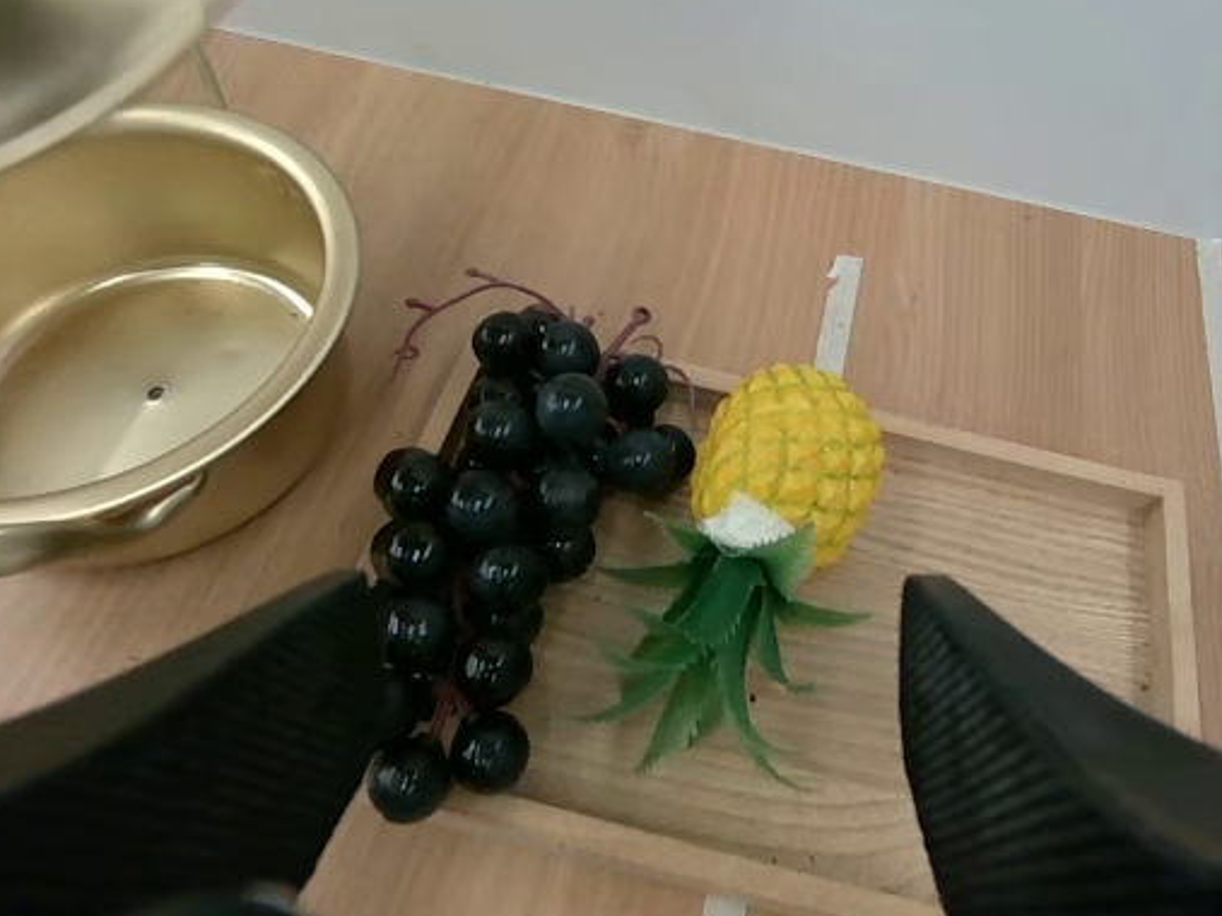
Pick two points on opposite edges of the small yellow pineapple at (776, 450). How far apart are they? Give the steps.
Actual size ≈ 5.4 cm
Endpoints: (709, 423), (875, 491)
Size in the image = sqrt((875 - 709)^2 + (491 - 423)^2) = 179 px
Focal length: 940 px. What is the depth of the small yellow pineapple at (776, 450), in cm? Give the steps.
Depth = focal length * actual size / size in the image = 940 * 5.4 / 179 = 28.4 cm
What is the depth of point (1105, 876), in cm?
6.4
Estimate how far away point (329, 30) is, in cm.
44.4
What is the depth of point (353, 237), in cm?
29.6
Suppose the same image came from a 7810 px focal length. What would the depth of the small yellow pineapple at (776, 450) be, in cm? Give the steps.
Depth = focal length * actual size / size in the image = 7810 * 5.4 / 179 = 235.6 cm
